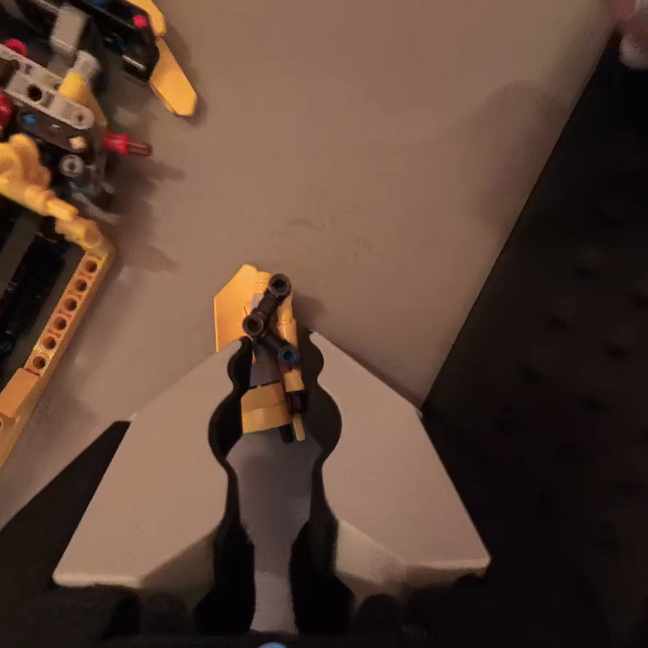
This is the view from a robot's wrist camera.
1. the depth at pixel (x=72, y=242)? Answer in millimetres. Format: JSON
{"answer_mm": 158}
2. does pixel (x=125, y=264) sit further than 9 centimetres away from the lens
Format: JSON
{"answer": true}
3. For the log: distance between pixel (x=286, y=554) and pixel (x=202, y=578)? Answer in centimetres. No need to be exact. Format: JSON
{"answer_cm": 11}
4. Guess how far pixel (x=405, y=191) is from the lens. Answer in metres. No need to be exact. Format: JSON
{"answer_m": 0.19}
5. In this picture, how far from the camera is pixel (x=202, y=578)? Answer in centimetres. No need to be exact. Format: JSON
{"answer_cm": 6}
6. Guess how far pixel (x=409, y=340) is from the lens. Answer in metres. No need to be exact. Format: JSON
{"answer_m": 0.18}
